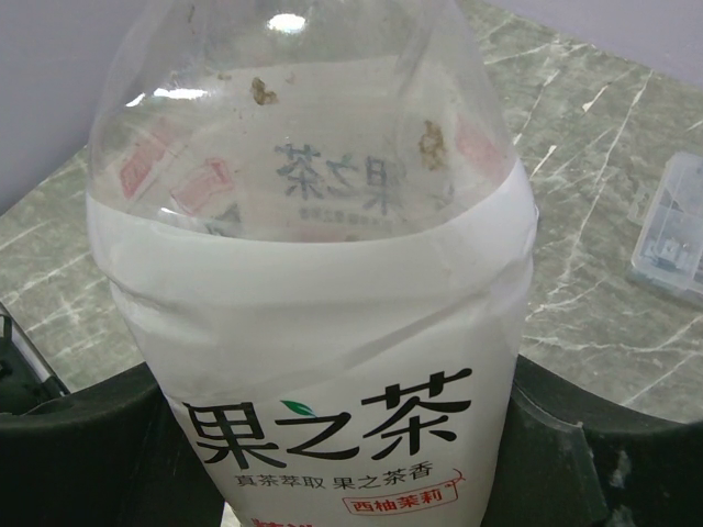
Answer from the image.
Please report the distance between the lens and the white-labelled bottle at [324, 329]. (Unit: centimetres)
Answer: 6.7 centimetres.
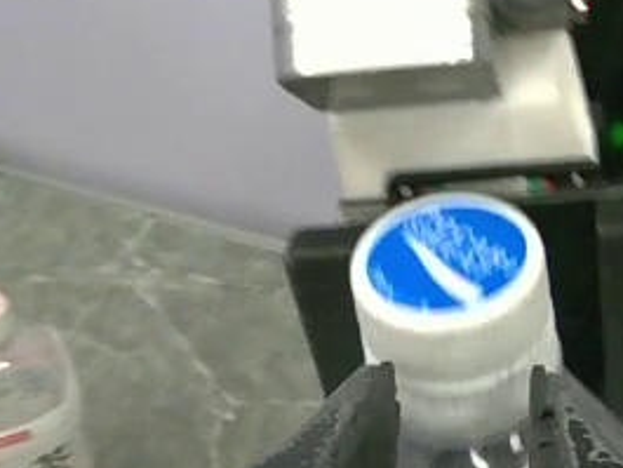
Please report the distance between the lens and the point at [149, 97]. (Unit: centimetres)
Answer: 97.6 centimetres.
